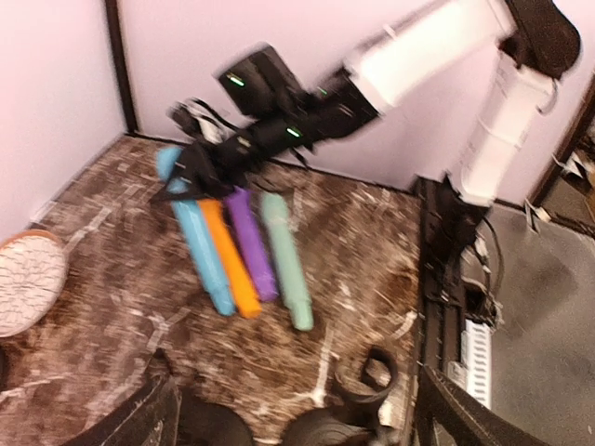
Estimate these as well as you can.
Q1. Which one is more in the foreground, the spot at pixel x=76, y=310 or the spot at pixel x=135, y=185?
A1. The spot at pixel x=76, y=310.

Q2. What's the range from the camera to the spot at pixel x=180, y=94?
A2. Approximately 678 mm.

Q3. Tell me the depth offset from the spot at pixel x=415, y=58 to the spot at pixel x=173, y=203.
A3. Approximately 128 mm.

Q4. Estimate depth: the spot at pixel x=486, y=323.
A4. Approximately 414 mm.

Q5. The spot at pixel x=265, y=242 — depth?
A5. Approximately 505 mm.

